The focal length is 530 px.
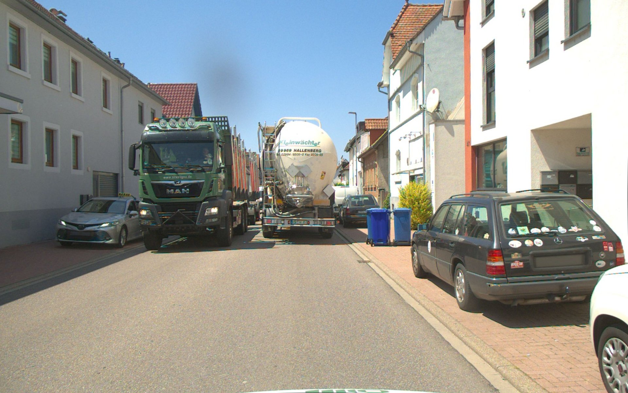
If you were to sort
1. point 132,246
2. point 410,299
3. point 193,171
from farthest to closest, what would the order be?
point 132,246, point 193,171, point 410,299

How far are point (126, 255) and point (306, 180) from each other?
5.56 meters

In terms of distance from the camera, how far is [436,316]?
22.2ft

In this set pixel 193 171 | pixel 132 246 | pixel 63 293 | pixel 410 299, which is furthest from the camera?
pixel 132 246

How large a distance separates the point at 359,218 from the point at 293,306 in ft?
55.3

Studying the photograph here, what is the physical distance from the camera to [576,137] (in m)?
12.0

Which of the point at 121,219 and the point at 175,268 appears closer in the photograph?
the point at 175,268

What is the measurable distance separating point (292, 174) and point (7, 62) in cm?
867

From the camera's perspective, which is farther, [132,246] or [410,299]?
[132,246]

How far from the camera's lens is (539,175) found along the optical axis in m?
12.1

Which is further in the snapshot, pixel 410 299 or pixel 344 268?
pixel 344 268

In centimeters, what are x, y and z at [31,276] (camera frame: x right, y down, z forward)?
(-574, 158, 1054)

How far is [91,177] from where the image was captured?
21.1 meters

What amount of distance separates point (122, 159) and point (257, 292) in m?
18.9

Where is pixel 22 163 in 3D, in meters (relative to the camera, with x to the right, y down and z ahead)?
(-9.00, -0.85, 15.99)

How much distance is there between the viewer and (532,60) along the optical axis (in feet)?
39.3

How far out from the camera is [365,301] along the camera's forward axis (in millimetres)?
7622

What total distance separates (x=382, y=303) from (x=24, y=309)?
5.08m

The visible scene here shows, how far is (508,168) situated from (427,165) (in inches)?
342

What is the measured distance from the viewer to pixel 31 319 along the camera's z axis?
6.84 metres

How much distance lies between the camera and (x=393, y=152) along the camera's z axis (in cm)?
3007

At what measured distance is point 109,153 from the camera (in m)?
23.3

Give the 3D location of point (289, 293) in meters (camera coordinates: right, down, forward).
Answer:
(-0.45, 1.47, 8.11)
